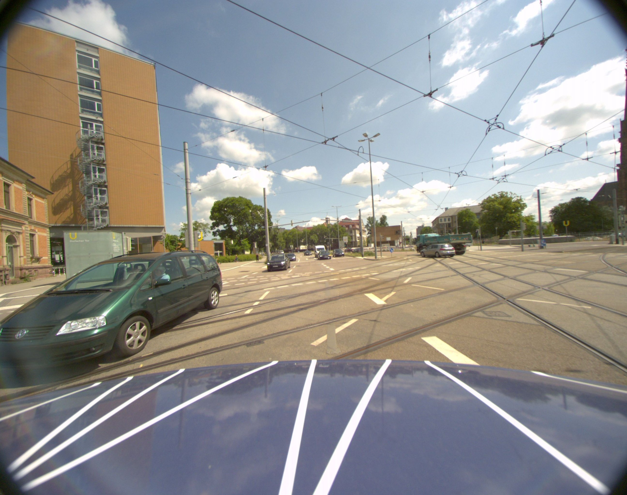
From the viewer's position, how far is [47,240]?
27.4m

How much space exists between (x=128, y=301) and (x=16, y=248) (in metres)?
30.6

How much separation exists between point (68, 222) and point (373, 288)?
4868 centimetres

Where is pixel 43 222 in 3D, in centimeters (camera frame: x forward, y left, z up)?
(2674, 3293, 327)

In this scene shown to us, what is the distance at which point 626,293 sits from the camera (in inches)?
258

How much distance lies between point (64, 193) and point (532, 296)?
54.5m

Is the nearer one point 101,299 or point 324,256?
point 101,299

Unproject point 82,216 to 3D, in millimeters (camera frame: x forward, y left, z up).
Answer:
(35458, 37408, 5345)

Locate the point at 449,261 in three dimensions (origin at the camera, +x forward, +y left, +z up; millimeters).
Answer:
(21686, -13227, -1132)

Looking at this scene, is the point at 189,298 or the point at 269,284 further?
the point at 269,284

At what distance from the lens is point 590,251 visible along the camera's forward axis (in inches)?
971

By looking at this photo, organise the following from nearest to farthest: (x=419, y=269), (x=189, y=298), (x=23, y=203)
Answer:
(x=189, y=298), (x=419, y=269), (x=23, y=203)

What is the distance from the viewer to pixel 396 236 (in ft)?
229

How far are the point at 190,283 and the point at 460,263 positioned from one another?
20.9 metres

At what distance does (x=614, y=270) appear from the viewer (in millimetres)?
11034

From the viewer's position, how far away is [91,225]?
1418 inches

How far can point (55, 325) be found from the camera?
3104 millimetres

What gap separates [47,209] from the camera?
27.8m

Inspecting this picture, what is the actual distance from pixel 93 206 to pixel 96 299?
43.5m

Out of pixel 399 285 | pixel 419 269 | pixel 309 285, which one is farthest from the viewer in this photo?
pixel 419 269

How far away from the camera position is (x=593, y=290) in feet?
23.2

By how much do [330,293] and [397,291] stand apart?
2.54 meters
